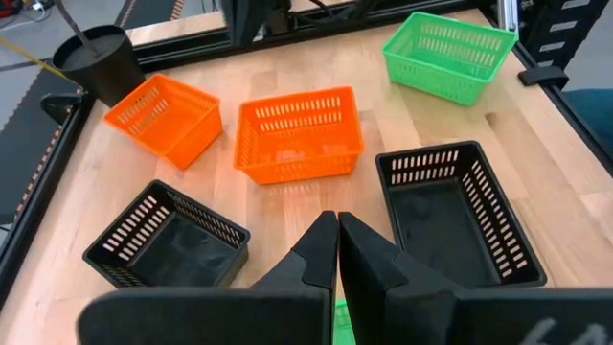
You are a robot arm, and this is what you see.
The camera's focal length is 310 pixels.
Input: The black basket seen at (169, 244) on the left side of the tool?
A: No
B: Yes
Output: B
